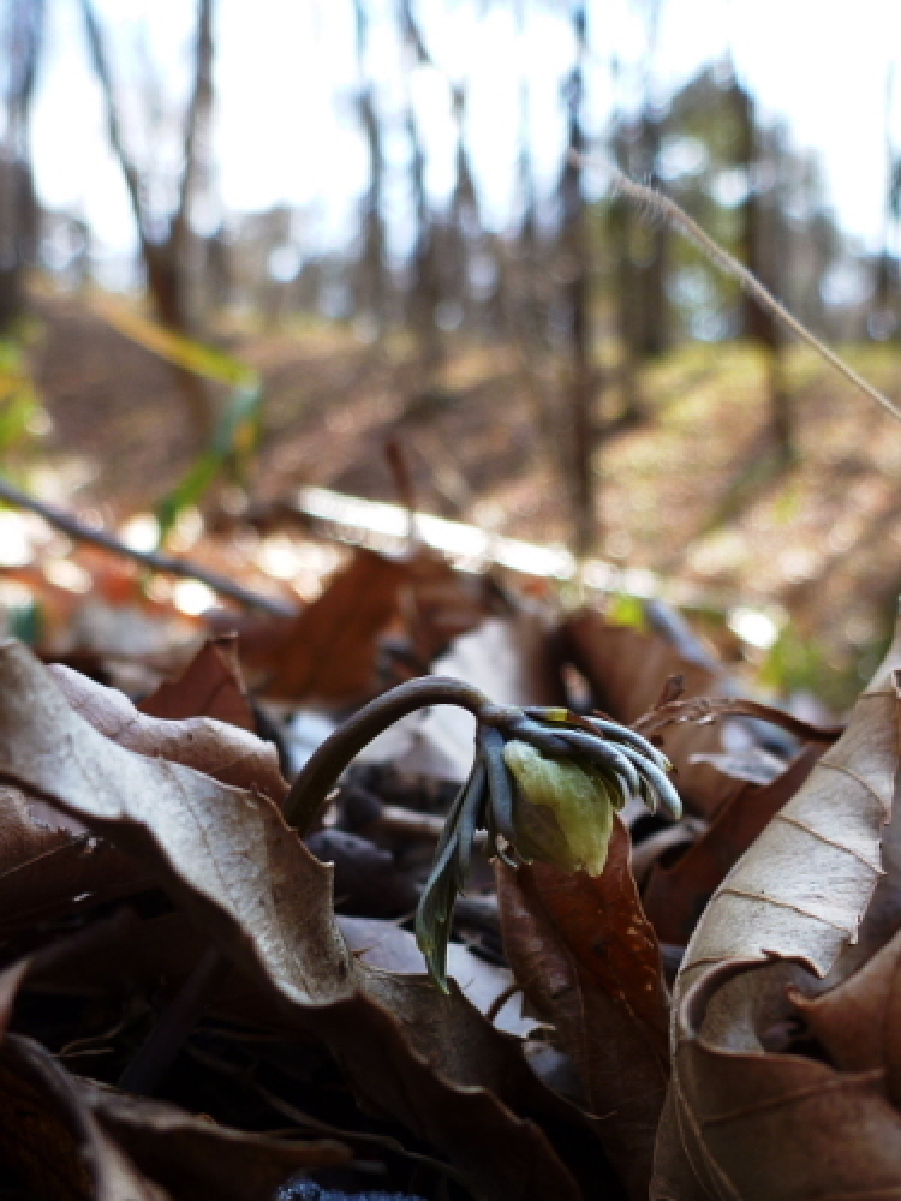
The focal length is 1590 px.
the pale green flower bud @ (561, 810) depth (cm)	10.8
the curved plant stem @ (366, 733) physical width (cm)	0.2
est. distance the dry brown leaf @ (176, 736) to the curved plant stem @ (366, 733) (cm)	1.8
the green seedling sprout @ (505, 791) width (cm)	2.6
physical length of the pale green flower bud @ (561, 810) (cm)	1.1
